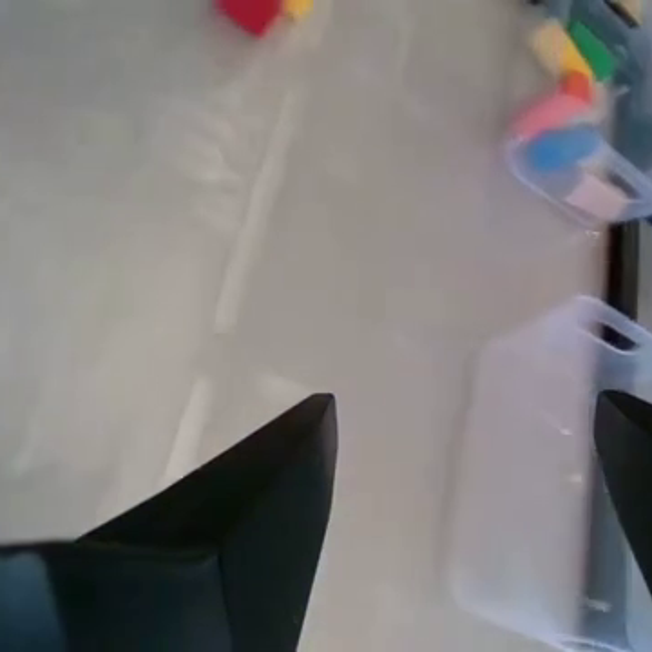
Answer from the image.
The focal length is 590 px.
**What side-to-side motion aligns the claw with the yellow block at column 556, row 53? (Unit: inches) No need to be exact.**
Best guess: 4 inches to the right.

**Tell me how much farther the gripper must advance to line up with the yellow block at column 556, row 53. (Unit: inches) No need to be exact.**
Roughly 16 inches.

